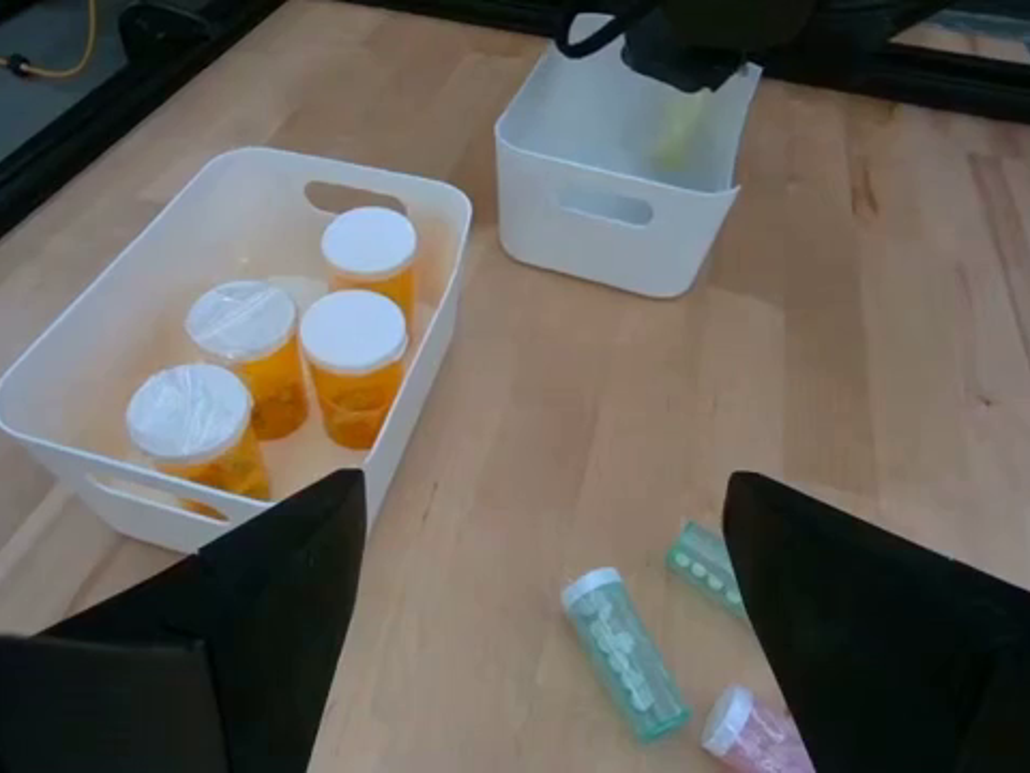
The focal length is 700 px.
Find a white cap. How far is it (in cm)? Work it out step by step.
Pixel: (189, 404)
Opposite edges: (127, 413), (249, 413)
Size in pixels = 249 - 127 = 122 px
Real size ≈ 4.5 cm
Depth = focal length * real size / size in pixels = 700 * 4.5 / 122 = 25.8 cm
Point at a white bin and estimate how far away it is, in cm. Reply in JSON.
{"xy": [239, 226], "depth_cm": 37.3}
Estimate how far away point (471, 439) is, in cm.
34.9
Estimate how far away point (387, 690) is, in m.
0.268
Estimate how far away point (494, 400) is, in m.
0.367
